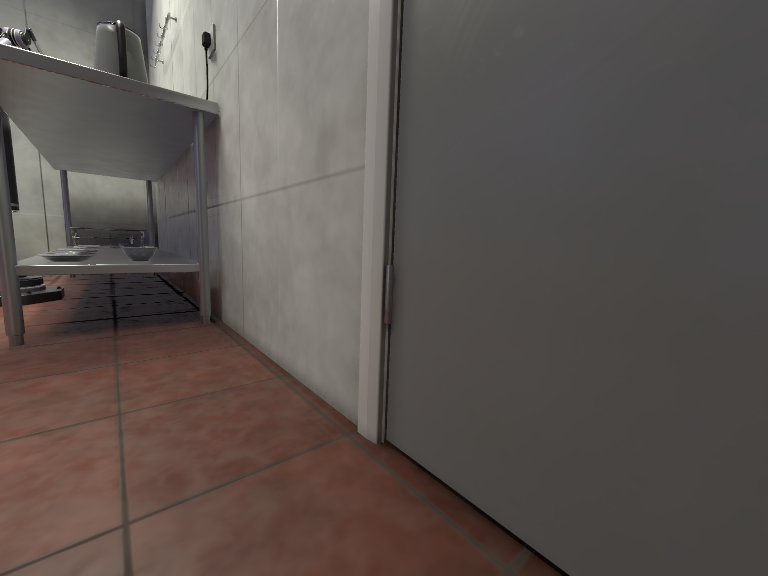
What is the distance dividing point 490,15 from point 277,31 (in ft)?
2.02

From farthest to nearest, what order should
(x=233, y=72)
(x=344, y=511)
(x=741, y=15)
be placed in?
1. (x=233, y=72)
2. (x=344, y=511)
3. (x=741, y=15)

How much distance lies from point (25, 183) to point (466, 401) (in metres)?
3.39

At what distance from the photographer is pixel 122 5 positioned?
8.331 ft

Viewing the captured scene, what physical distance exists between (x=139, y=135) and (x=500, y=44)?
1675mm

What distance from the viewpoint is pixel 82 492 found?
1.375ft

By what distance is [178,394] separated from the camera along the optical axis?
688mm

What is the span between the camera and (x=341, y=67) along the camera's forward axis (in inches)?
22.38

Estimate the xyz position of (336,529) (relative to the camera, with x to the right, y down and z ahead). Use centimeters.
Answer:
(-5.5, 27.8, 37.8)

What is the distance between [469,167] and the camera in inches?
15.26

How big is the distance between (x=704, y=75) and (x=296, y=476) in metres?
0.59

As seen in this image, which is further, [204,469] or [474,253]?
[204,469]

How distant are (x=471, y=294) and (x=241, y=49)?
3.390 feet

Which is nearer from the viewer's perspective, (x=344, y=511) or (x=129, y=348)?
(x=344, y=511)

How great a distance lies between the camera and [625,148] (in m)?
0.27

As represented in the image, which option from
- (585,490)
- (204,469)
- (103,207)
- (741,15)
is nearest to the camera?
(741,15)

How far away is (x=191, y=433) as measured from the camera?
1.815ft

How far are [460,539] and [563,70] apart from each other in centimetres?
49.5

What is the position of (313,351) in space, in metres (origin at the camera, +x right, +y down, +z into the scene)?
(-0.152, 0.137, 0.711)

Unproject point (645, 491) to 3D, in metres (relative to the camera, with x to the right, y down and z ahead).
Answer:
(0.217, 0.169, 0.273)

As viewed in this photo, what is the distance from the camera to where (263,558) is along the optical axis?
13.42 inches

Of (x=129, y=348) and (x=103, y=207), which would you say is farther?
(x=103, y=207)

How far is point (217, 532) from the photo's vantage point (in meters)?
0.37
